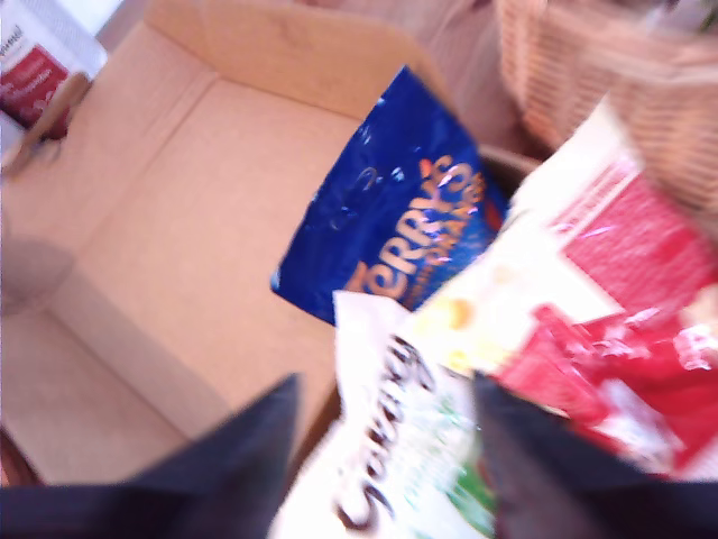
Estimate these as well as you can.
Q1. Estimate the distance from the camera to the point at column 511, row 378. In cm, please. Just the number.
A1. 20.5

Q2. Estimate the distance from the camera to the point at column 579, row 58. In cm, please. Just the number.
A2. 19.4

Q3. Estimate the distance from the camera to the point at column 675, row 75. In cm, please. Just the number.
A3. 17.5

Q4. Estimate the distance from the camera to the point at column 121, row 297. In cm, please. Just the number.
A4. 29.3

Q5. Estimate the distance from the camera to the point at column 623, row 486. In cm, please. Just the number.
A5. 7.6

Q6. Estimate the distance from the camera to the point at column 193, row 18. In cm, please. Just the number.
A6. 31.0

